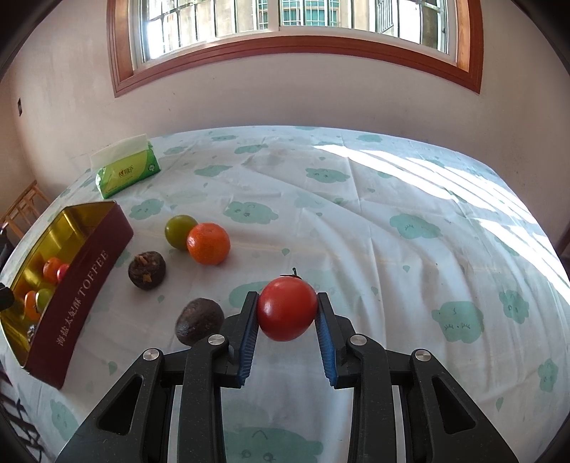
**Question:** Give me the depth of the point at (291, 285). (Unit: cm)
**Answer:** Roughly 10.6 cm from the viewpoint.

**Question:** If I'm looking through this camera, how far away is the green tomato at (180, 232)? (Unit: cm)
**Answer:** The depth is 19.7 cm.

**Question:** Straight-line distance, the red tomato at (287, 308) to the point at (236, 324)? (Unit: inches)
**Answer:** Looks like 1.0 in.

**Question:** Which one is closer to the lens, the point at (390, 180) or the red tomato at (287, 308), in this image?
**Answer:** The red tomato at (287, 308) is closer.

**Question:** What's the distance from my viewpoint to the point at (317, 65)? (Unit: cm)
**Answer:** Maybe 53.9 cm.

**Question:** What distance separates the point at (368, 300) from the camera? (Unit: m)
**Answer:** About 0.167 m.

